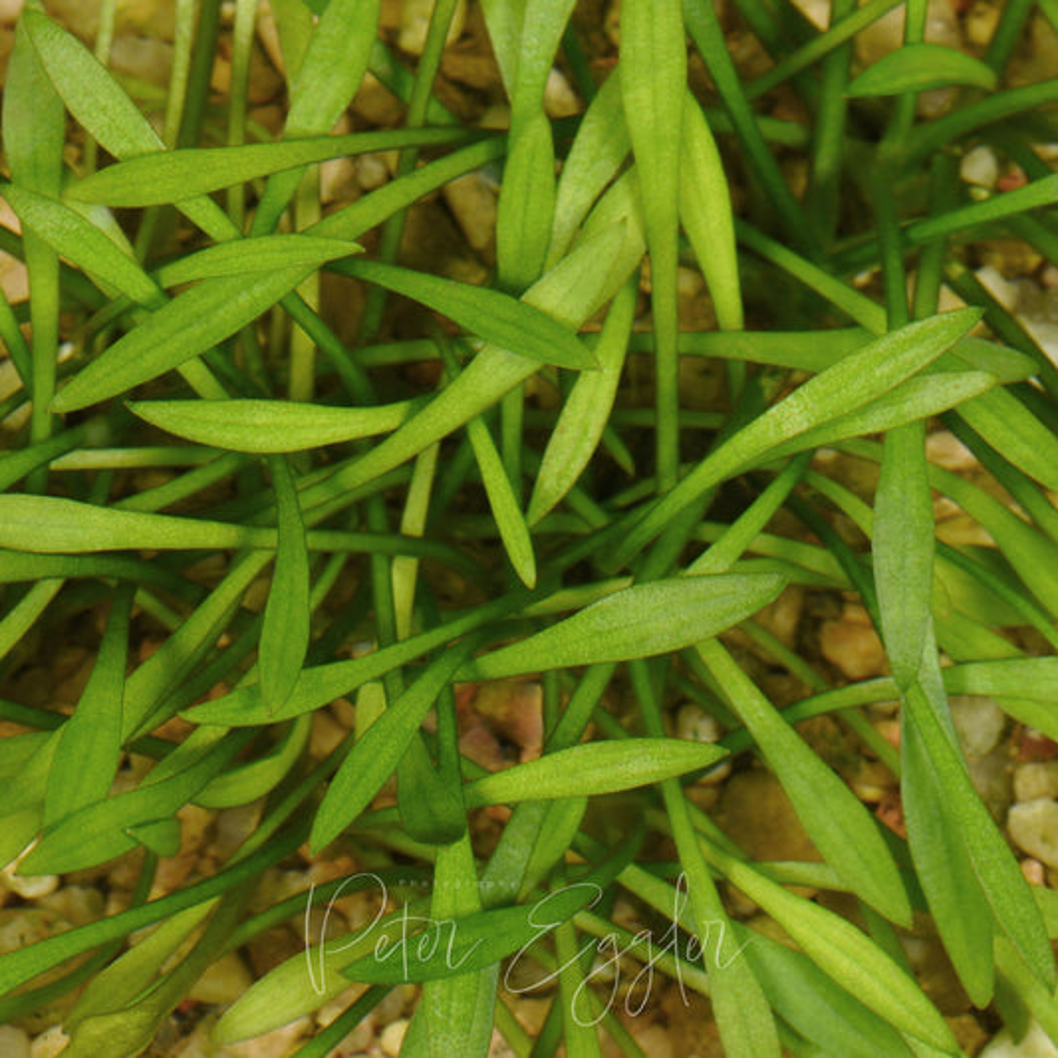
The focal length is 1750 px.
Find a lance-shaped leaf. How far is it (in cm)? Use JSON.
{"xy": [235, 165], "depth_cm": 10.1}
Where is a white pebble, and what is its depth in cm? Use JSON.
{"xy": [977, 723], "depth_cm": 13.3}
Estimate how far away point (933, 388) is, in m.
0.100
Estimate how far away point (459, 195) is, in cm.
13.7
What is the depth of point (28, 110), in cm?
10.7
